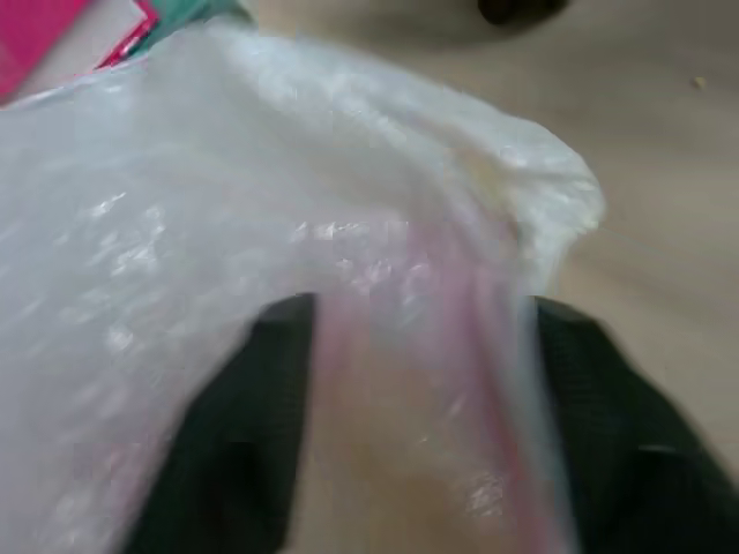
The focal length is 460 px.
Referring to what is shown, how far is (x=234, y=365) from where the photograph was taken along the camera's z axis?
0.073 metres

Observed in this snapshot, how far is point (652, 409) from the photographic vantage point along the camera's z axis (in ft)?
0.213

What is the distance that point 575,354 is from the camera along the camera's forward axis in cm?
7.6

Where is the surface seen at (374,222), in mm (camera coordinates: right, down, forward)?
(1, -15, 120)

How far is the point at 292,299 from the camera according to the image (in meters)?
0.090

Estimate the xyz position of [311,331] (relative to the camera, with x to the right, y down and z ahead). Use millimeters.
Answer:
(-11, 10, 84)

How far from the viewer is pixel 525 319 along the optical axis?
3.38 inches

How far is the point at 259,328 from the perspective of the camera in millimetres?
81

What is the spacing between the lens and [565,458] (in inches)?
2.91

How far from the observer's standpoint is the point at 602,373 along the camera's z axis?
2.77 inches

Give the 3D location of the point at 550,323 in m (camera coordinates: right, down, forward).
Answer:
(0.033, 0.009, 0.084)

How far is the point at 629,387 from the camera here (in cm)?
6.8
